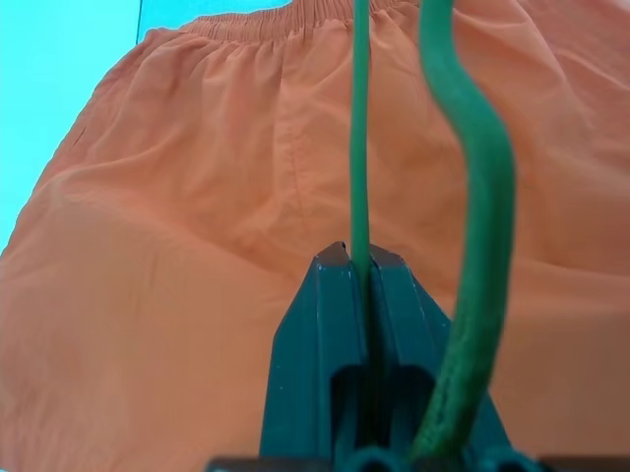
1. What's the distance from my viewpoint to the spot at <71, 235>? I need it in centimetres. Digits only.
26.5
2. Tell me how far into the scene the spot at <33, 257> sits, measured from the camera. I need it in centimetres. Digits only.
27.4
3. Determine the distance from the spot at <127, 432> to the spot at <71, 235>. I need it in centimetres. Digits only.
13.7
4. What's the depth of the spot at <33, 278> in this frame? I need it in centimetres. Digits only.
27.0
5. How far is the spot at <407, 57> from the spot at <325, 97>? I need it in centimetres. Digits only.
5.6
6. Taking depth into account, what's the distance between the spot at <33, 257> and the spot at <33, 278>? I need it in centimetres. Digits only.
1.6
